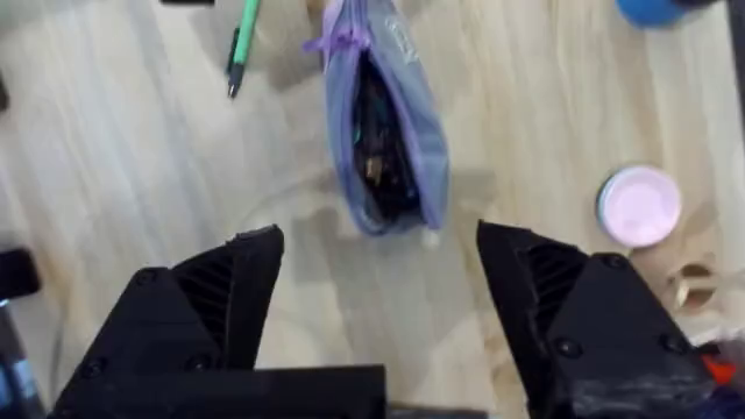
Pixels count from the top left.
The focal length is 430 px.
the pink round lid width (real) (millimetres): 83
